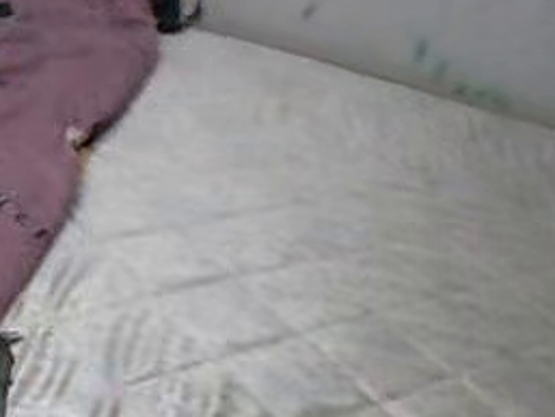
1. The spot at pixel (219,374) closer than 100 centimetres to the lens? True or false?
true
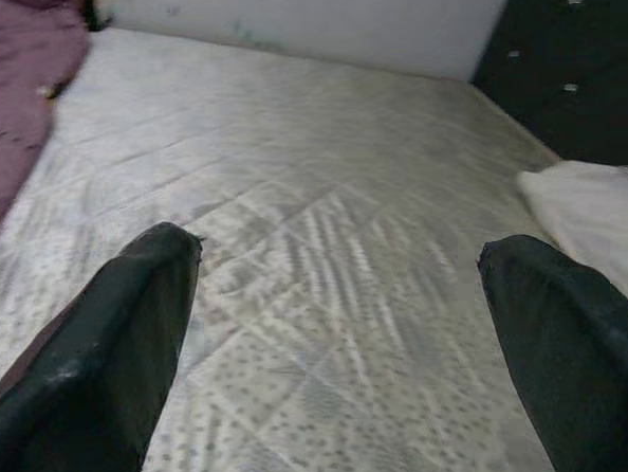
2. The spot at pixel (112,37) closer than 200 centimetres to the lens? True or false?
true
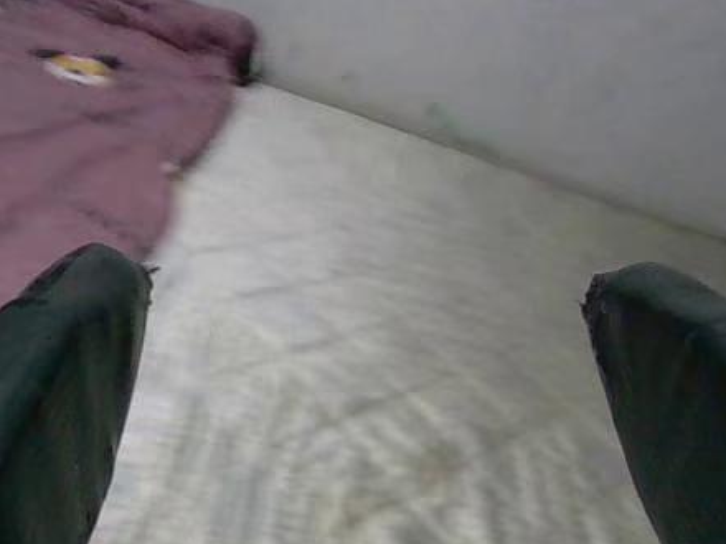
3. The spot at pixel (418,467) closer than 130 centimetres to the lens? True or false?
true
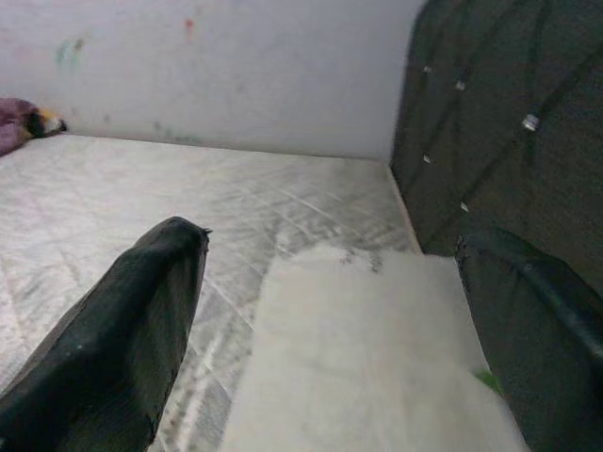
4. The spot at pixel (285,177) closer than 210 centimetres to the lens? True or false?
true
